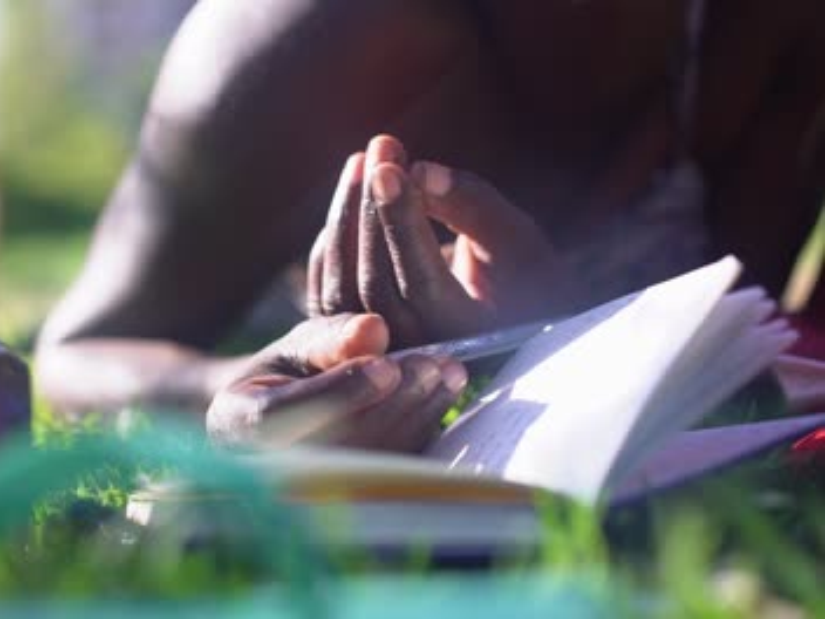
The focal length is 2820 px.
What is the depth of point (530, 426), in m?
1.25
